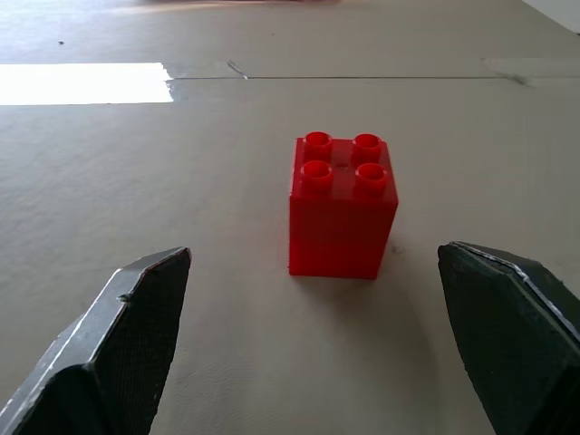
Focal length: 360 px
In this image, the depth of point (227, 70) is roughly 237 millimeters.
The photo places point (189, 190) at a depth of 153 millimeters.
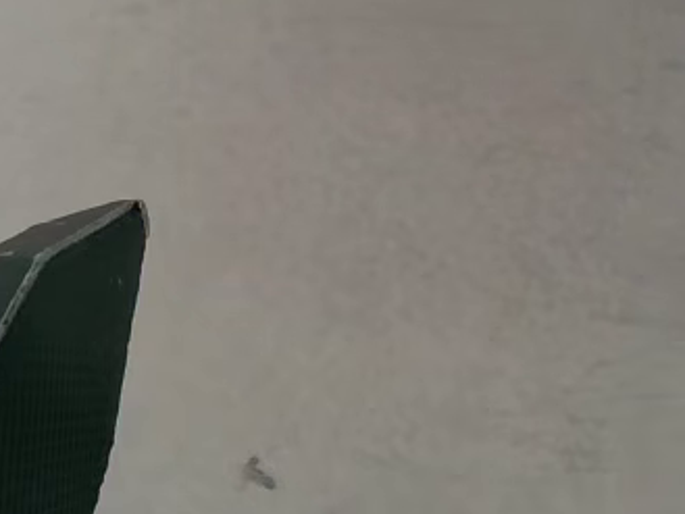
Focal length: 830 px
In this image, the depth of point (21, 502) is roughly 72 millimeters.
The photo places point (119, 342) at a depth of 95 millimeters.
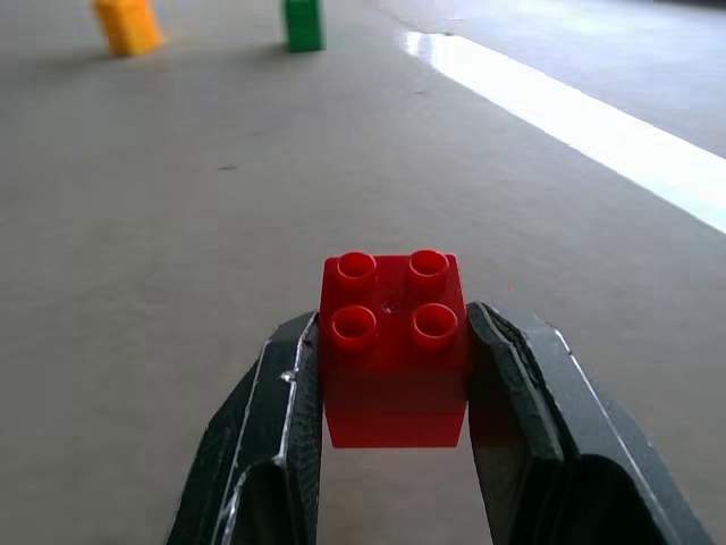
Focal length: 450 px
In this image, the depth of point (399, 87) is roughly 306 millimeters.
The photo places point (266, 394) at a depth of 67 millimeters.
